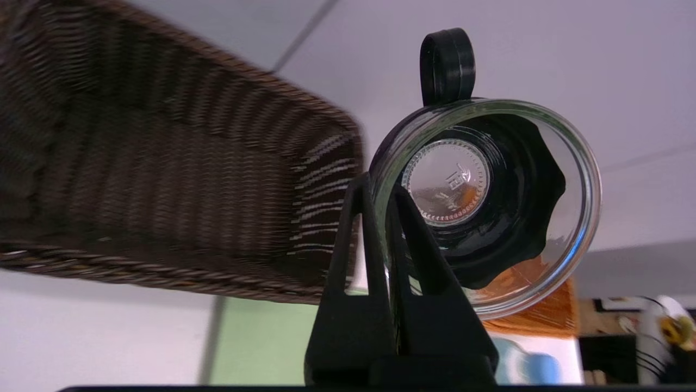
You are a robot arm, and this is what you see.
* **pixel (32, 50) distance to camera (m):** 0.256
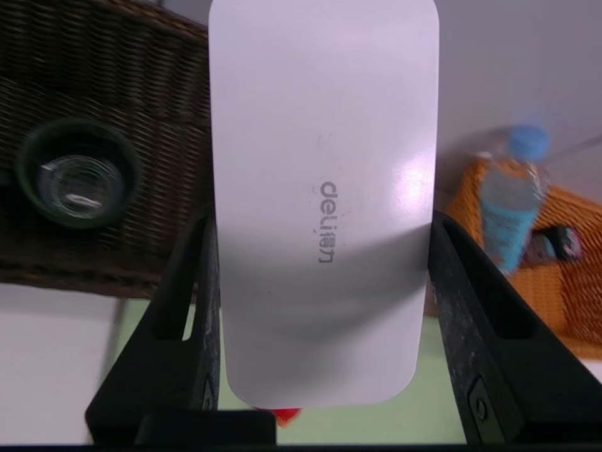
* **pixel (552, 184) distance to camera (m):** 0.489
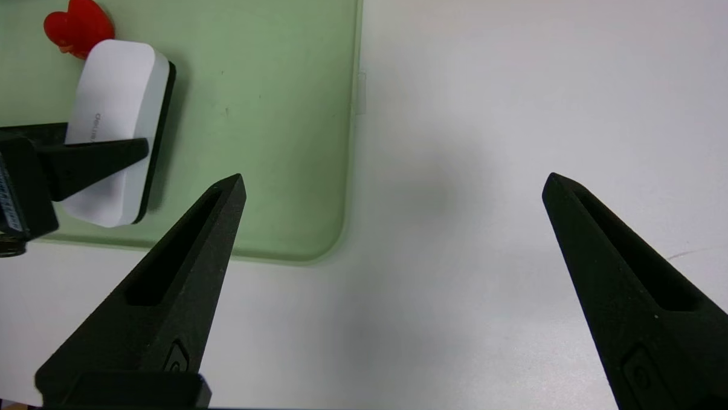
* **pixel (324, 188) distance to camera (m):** 0.285
